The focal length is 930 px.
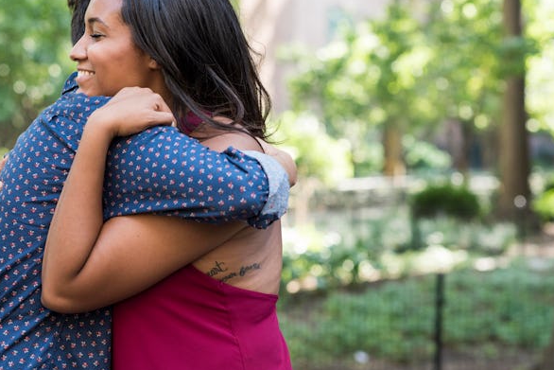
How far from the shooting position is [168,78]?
198 cm

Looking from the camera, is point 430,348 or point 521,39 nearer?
point 430,348

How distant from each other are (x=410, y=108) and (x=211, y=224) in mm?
25421

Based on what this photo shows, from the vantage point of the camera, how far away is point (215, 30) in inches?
78.6

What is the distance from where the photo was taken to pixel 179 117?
6.72 feet

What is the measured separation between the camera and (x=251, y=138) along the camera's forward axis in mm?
2109

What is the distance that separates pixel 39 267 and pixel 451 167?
44541mm

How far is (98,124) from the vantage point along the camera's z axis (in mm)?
1833

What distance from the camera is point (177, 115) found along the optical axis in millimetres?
2051

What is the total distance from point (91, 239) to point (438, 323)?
7064mm

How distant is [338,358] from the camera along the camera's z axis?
370 inches

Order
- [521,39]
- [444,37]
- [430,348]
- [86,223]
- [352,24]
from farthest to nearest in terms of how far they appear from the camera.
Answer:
1. [352,24]
2. [444,37]
3. [521,39]
4. [430,348]
5. [86,223]

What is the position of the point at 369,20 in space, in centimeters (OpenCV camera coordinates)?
(221, -395, 2237)

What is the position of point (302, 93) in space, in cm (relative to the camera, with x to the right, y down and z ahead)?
(79, -280, 2840)

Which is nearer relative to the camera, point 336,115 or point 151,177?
point 151,177

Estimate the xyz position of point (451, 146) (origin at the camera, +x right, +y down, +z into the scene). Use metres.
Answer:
(8.74, -1.94, 46.84)

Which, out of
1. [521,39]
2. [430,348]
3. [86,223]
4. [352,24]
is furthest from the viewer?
[352,24]

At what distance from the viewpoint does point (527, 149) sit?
2090 cm

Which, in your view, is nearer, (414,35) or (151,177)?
(151,177)

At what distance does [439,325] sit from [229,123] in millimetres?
6853

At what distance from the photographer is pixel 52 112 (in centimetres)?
196

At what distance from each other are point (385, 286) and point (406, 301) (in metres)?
1.43

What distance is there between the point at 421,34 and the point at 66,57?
27.1 feet
